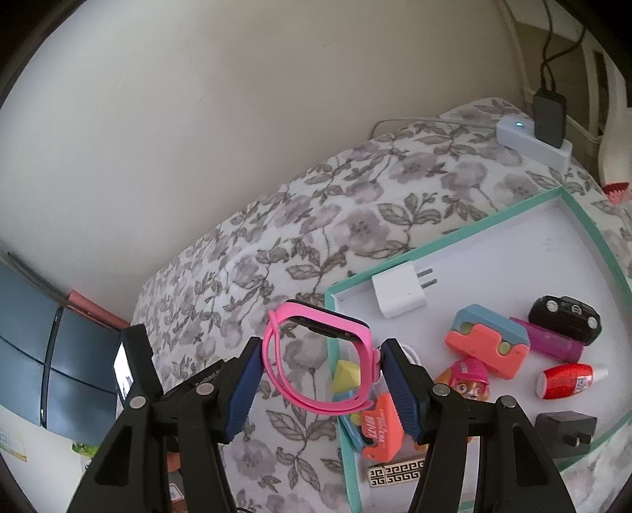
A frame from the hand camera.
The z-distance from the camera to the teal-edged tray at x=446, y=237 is 0.199 m.
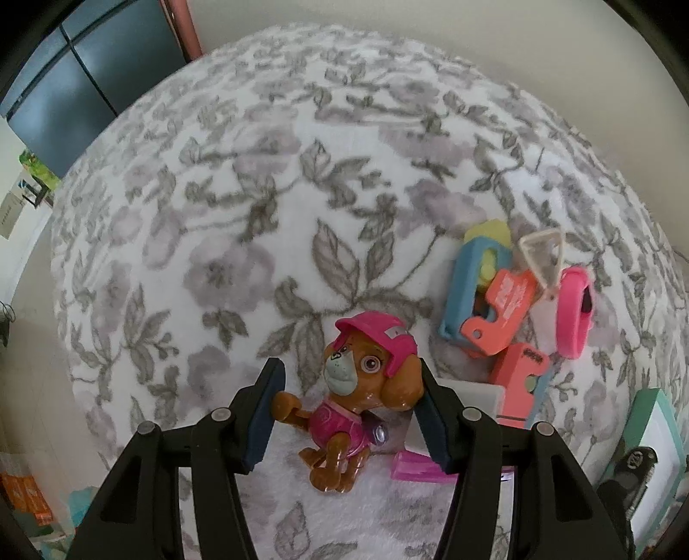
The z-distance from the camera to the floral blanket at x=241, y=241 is 0.173 m.
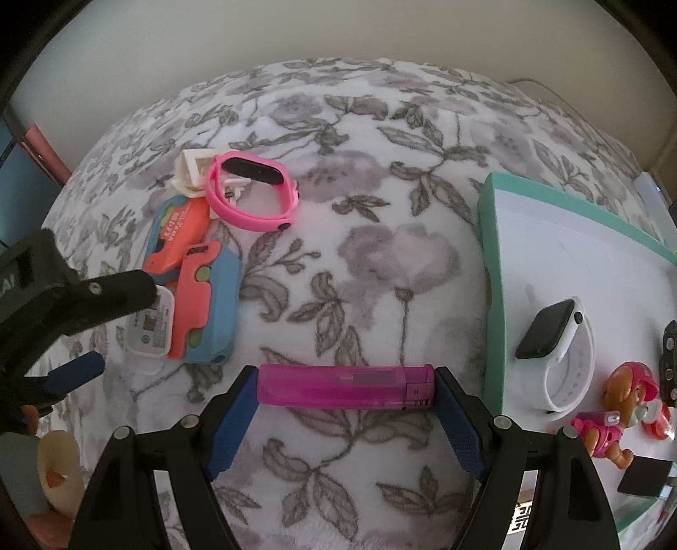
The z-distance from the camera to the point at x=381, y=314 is 0.130 m.
